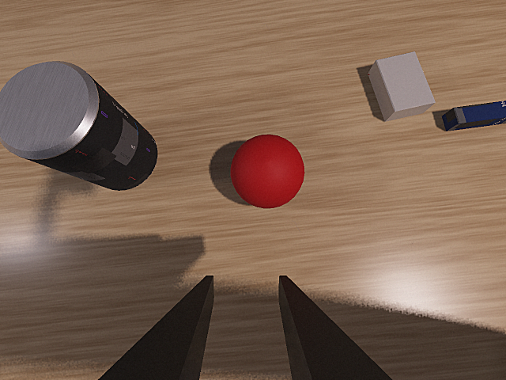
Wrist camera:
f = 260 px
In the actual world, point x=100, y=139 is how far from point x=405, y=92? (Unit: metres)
0.28
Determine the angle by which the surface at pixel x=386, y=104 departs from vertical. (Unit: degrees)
0
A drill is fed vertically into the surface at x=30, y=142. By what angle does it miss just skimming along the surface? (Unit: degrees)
90
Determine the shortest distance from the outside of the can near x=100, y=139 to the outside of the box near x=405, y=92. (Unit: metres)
0.24
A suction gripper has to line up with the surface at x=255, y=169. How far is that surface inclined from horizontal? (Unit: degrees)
21
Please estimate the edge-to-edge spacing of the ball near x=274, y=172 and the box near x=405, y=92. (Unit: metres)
0.11
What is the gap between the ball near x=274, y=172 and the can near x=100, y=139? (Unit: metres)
0.08
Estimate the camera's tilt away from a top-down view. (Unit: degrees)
12
